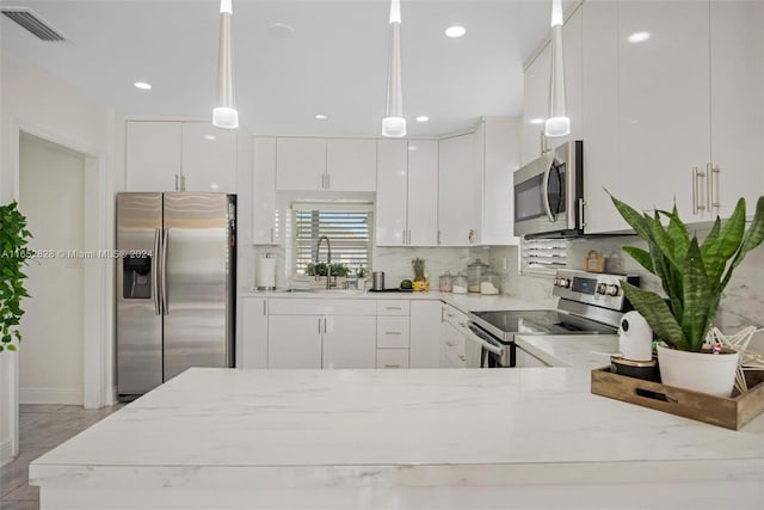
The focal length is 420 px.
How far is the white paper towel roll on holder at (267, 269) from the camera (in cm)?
414.5
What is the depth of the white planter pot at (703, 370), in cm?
92.7
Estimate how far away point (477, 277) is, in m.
4.156
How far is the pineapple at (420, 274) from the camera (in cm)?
443.4
